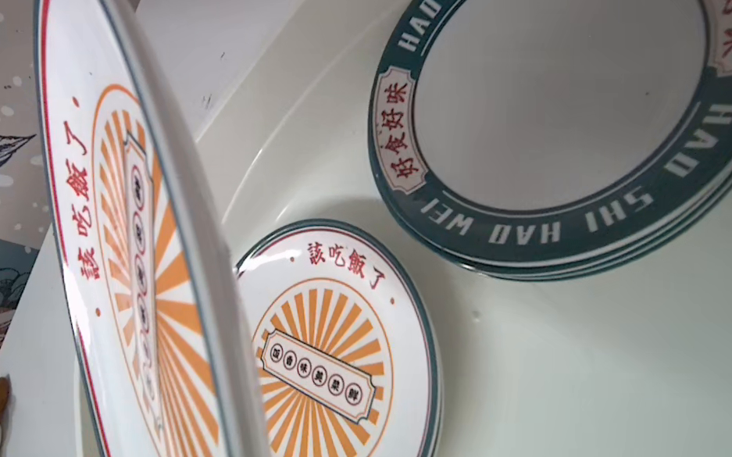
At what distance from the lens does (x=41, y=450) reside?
49.4 centimetres

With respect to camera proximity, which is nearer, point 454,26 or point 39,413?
point 454,26

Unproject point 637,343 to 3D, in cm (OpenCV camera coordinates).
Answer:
(11.0, 4.4, 24.8)

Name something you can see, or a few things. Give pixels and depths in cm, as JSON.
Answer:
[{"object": "green-banded plates", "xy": [575, 73], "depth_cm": 27.2}]

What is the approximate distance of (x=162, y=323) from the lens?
0.146m

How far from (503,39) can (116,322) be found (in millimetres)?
236

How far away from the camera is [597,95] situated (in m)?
0.263

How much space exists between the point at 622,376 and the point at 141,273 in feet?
0.663

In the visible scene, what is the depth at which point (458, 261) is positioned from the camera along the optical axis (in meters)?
0.271

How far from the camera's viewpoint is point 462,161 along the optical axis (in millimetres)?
293

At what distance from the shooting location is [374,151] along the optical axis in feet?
1.023

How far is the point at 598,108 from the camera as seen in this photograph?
0.857 feet

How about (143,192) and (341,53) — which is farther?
(341,53)

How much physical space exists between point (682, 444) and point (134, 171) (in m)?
0.224

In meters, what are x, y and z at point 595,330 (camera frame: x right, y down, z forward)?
(0.097, 0.041, 0.257)

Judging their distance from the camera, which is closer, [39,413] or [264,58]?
[264,58]

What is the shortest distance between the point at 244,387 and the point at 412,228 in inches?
8.55

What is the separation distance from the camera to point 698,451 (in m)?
0.229
